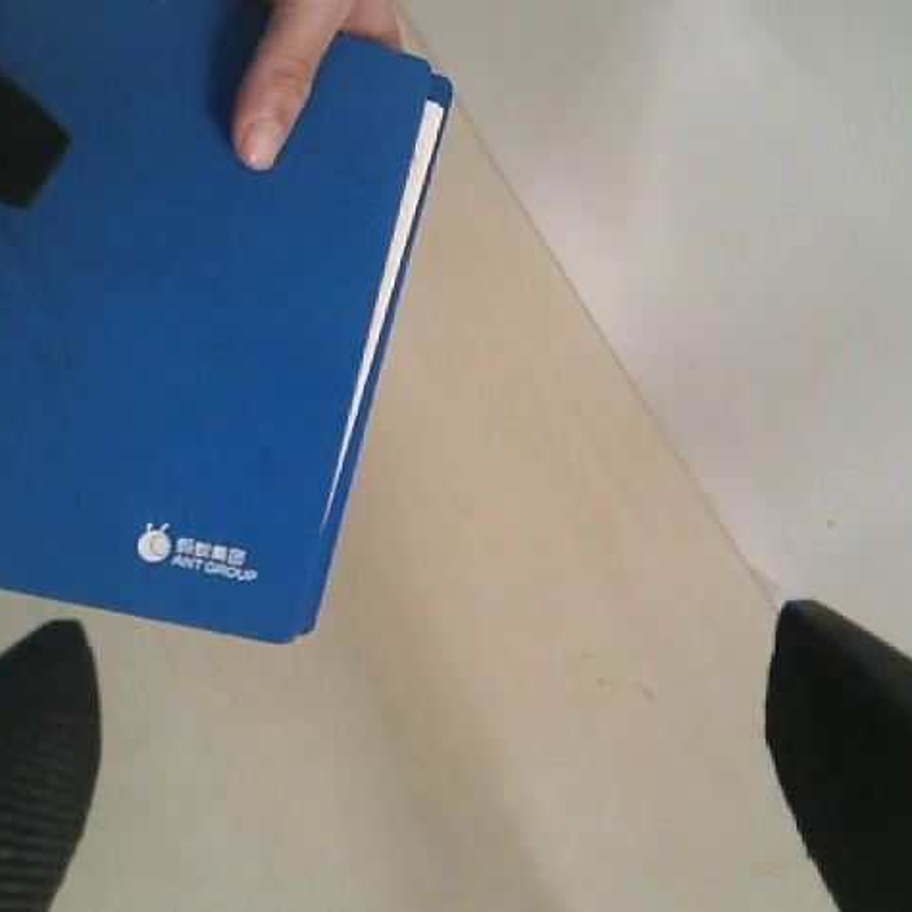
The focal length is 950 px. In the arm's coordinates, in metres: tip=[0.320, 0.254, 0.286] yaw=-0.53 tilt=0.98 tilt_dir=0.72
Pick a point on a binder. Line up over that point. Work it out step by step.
Binder: pixel (102, 389)
Spot straight below the gripper: (63, 892)
Error right in the picture ≈ -0.041 m (measured in the arm's xy plane; from this camera angle, the point appears right of the landing spot)
Error up in the picture ≈ 0.077 m
Picture right, in the arm's axes = (cos(yaw), sin(yaw)) = (cos(-0.53), sin(-0.53)) = (0.863, -0.506)
Picture up, in the arm's axes = (-sin(yaw), cos(yaw)) = (0.506, 0.863)
Move = error right × picture right + error up × picture up = -0.041 × (0.863, -0.506) + 0.077 × (0.506, 0.863) = (0.004, 0.087) m
Goal = tip + move = (0.320, 0.254) + (0.004, 0.087) = (0.324, 0.341) m
Length of the move = √(0.004² + 0.087²) = 0.087 m
Lined up before the move (within 0.02 m)? 0.087 ≥ 0.02, so no
